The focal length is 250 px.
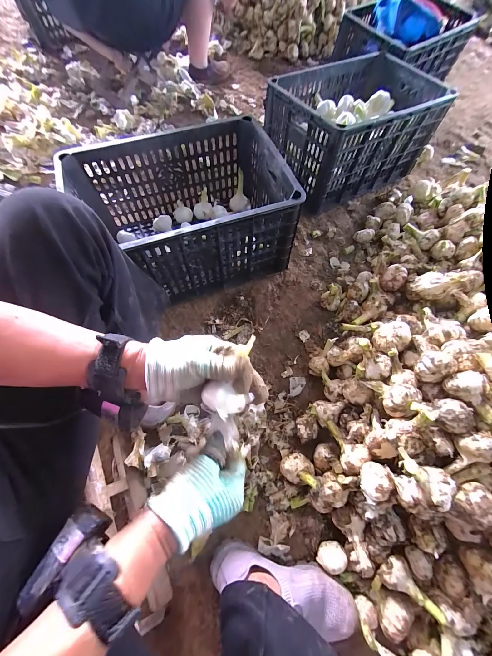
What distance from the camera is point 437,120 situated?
70.6 cm

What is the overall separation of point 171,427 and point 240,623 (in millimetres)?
318

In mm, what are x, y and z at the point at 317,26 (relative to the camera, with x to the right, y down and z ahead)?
(294, -1251, 1039)

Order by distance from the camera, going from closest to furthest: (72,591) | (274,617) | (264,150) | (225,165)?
(72,591), (274,617), (264,150), (225,165)

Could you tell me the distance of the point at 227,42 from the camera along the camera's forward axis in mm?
1098

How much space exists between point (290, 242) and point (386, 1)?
38.40 inches

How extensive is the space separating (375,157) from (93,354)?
86.6cm

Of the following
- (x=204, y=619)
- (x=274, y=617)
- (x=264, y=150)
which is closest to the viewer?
(x=274, y=617)

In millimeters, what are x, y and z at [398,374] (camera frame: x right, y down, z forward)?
(269, 83, 442)

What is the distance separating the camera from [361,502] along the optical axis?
429mm

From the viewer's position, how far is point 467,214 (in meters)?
0.60

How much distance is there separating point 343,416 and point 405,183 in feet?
2.73

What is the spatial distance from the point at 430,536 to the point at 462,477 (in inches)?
4.13

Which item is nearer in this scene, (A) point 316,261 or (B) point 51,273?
(B) point 51,273

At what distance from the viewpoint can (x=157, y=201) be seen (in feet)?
2.22

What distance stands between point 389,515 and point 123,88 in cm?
148.8

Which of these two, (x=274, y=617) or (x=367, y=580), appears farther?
(x=367, y=580)

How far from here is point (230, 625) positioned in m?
0.33

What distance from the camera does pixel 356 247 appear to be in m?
0.72

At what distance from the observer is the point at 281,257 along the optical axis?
2.019 feet

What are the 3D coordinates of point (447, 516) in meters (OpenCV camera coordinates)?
(0.305, 0.286, 0.379)

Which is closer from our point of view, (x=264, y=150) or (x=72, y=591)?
(x=72, y=591)

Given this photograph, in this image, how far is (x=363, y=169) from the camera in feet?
2.37
